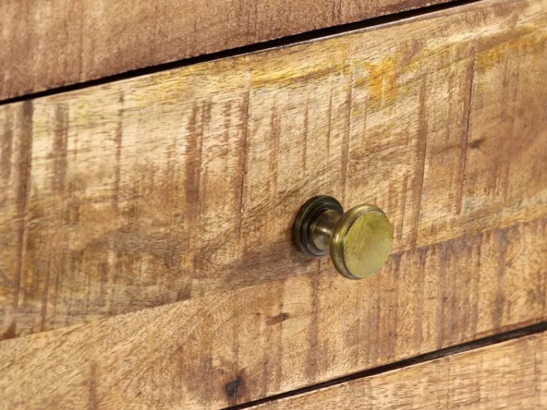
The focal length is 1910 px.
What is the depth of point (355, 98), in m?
0.722
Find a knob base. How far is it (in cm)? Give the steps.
Position in the image: (311, 226)
Edge pixels: (304, 254), (324, 194)
Apparent span = sqrt((324 - 304)**2 + (254 - 194)**2) = 63 px
Real span ~ 2.4 cm
Distance from the camera = focal length * real span / apparent span = 1910 * 2.4 / 63 = 72.8 cm
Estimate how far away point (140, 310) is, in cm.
70.6
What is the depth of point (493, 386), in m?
0.801
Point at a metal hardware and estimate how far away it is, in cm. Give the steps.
Position in the image: (345, 235)
Edge pixels: (295, 217), (389, 252)
Apparent span = sqrt((389 - 295)**2 + (252 - 217)**2) = 100 px
Real span ~ 3.7 cm
Distance from the camera = focal length * real span / apparent span = 1910 * 3.7 / 100 = 70.7 cm
